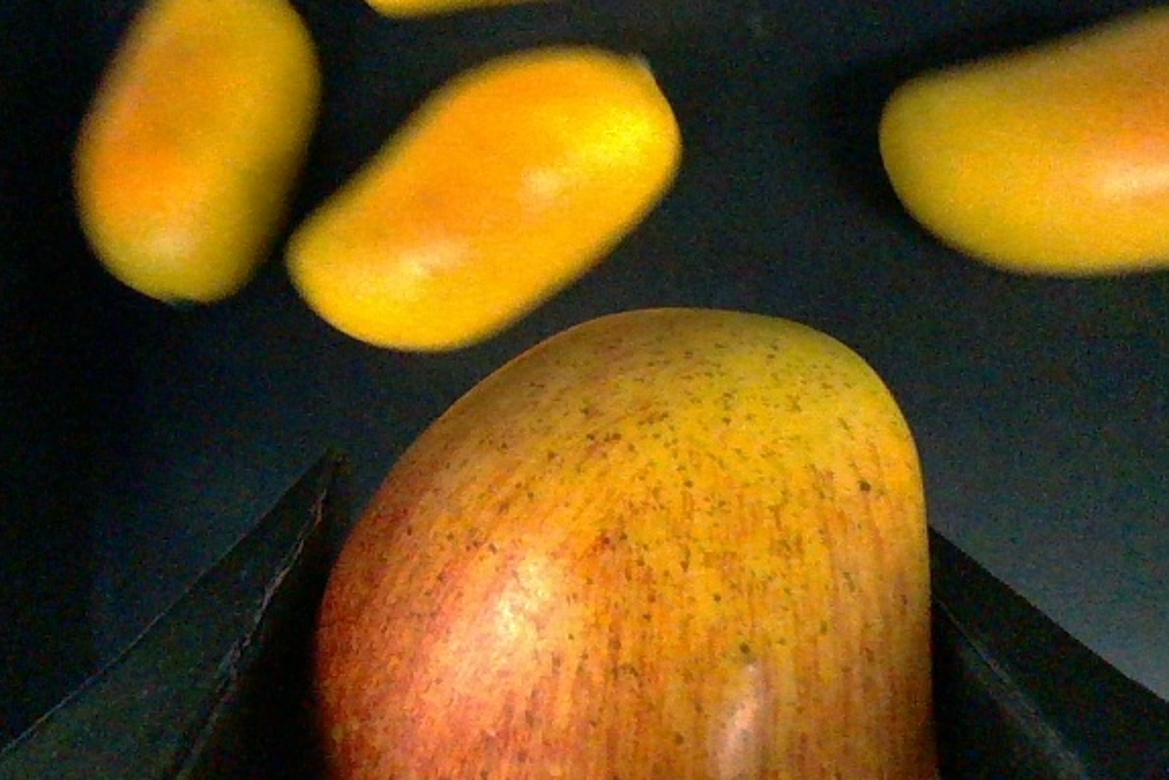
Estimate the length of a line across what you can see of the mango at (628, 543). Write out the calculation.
Physical span: about 5.4 cm
Opposite edges: (345, 543), (927, 543)
Apparent span = 927 - 345 = 582 px
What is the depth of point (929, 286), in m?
0.22
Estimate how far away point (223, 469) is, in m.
0.25
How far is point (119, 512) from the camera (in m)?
0.26
